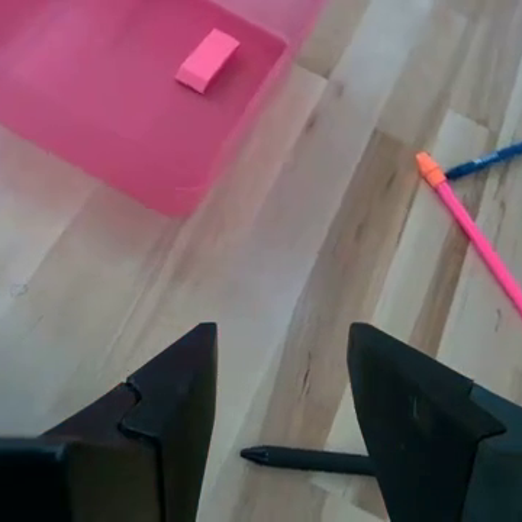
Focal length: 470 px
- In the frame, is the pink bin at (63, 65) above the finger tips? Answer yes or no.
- yes
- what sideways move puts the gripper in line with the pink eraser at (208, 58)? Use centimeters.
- left 3.8 cm
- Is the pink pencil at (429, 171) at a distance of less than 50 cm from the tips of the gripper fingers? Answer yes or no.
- yes
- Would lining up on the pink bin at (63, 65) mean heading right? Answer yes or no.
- no
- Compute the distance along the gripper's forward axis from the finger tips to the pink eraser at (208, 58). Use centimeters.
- 24.5 cm
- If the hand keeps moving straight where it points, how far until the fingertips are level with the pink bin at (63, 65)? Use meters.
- 0.226 m
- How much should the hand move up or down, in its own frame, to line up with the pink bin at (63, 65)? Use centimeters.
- up 7.3 cm
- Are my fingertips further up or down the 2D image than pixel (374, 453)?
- up
